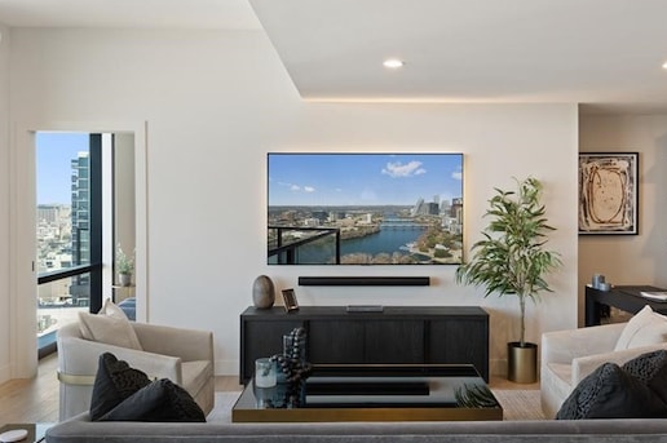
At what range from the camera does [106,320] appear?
11.7 feet

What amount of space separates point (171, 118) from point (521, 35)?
324cm

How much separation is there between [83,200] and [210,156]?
267 cm

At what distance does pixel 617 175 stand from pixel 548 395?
3.19m

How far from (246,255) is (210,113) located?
1306 mm

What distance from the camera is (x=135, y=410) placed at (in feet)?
6.79

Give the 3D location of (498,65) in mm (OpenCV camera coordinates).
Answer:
(1077, -1022, 3665)

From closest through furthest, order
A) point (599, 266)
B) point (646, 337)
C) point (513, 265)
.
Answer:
point (646, 337), point (513, 265), point (599, 266)

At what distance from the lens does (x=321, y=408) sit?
3.05 m

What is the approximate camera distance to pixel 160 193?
5.16 metres

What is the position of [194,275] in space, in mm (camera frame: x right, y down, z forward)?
(-1231, 480, 5191)

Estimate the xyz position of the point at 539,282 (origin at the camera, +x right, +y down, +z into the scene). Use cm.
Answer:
(183, 54, 503)

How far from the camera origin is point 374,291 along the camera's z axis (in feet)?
17.1

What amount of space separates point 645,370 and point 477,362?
2672mm

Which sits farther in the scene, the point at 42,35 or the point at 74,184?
the point at 74,184

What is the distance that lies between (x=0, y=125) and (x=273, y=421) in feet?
12.3

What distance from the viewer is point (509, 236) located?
4.93 meters

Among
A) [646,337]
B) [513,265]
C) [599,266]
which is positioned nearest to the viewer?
[646,337]

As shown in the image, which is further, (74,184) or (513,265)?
(74,184)

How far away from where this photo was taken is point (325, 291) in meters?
5.22

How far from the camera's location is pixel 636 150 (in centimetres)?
587

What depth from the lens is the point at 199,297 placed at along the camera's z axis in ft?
17.0

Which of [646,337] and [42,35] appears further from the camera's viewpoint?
[42,35]
